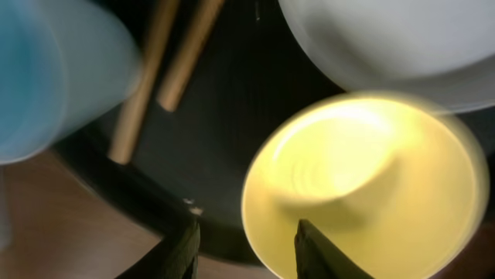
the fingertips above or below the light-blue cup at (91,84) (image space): below
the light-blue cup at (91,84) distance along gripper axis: 40 mm
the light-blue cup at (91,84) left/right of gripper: left
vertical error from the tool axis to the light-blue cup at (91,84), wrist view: up 47 mm
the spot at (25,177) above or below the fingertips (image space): above
